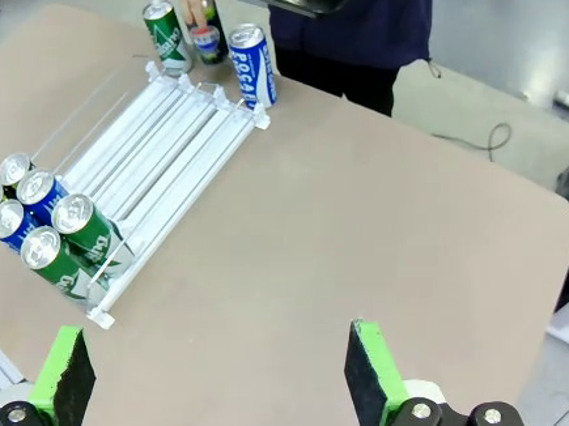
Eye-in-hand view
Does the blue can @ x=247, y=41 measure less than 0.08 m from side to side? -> yes
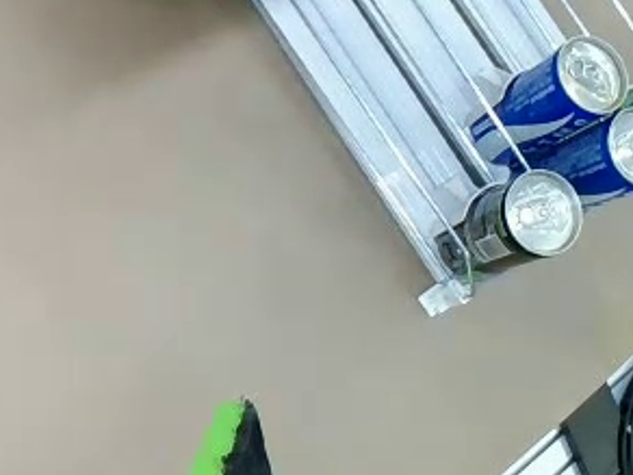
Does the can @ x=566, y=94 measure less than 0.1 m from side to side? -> yes
